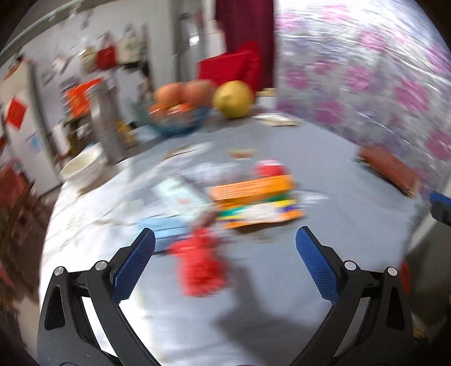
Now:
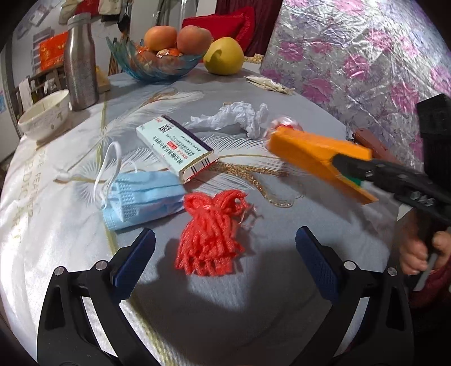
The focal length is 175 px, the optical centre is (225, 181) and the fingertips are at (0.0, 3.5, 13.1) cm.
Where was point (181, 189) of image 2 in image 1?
[186, 230]
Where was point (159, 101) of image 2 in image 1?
[175, 156]
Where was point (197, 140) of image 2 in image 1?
[201, 195]
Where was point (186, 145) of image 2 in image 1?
[191, 201]
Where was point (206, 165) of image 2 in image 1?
[207, 214]
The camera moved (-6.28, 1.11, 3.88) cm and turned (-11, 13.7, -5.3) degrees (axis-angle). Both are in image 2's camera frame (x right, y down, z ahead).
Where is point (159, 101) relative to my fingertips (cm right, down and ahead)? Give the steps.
Match in image 1: (175, 156)
Lens distortion: too large to triangulate
Estimated depth ≈ 27.4 cm
Right of the camera ≈ -11.9 cm
Down from the camera ≈ -14.3 cm
From the fingertips = (right, down, depth) − fingertips = (-11.9, -14.3, 27.4) − (0.0, 3.5, 13.1) = (-11.9, -17.8, 14.3) cm
Between the fingers? no
